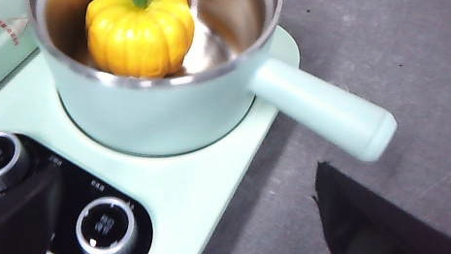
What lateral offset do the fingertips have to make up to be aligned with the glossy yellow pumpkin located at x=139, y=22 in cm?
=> left by 3.3 cm
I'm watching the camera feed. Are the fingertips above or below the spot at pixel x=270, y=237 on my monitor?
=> above
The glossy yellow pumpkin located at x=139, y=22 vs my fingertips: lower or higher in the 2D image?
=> higher
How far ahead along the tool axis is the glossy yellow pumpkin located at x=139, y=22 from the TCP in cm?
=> 18.8 cm
